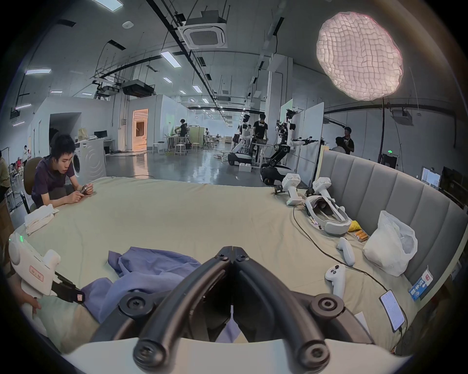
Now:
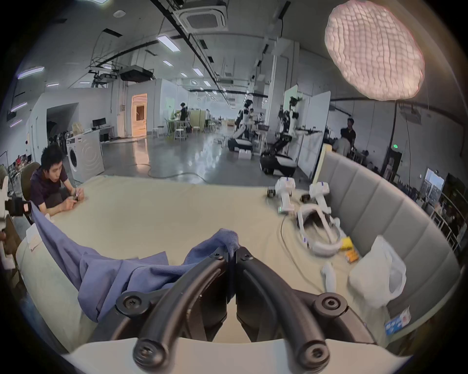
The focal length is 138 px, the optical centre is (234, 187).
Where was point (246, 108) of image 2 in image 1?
[244, 123]
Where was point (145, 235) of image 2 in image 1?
[162, 222]
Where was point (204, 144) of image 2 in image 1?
[203, 160]
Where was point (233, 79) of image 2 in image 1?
[230, 96]
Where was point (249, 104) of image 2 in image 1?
[247, 119]
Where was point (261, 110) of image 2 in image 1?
hidden
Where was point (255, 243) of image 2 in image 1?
[272, 229]
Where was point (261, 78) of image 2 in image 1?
[257, 95]
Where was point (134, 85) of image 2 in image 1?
[135, 100]
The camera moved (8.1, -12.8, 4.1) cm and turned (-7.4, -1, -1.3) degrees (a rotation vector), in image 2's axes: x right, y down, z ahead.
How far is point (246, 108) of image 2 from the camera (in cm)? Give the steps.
Match in image 1: (244, 123)
Lens distortion: too large to triangulate
Estimated depth ≈ 330.7 cm
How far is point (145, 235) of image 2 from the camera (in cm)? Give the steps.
Match in image 1: (162, 222)
Lens distortion: too large to triangulate
Estimated depth ≈ 47.4 cm
